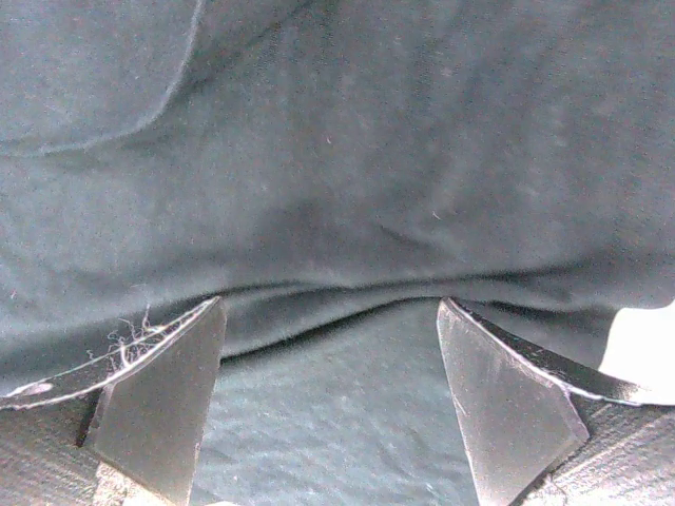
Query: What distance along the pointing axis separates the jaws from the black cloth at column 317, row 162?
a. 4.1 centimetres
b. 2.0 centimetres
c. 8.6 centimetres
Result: a
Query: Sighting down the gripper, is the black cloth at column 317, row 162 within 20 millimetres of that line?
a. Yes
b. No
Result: b
